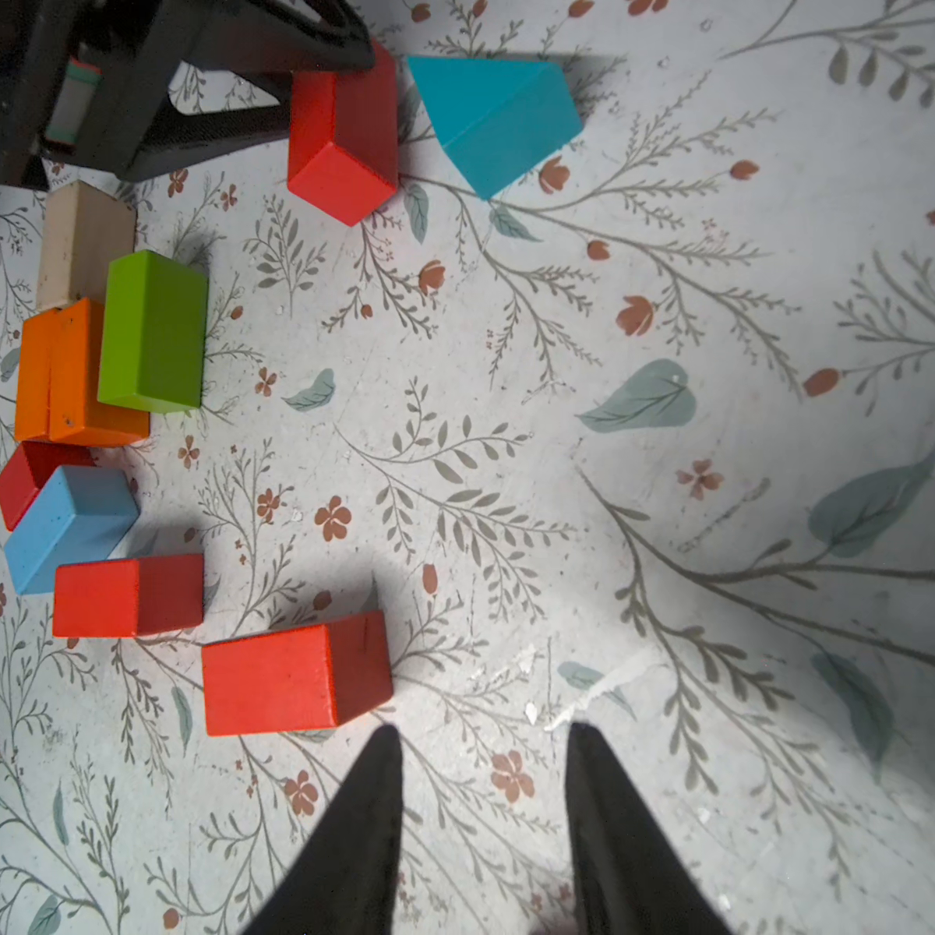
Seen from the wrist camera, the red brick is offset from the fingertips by 2.4 inches left.
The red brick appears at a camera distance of 6.5 inches.
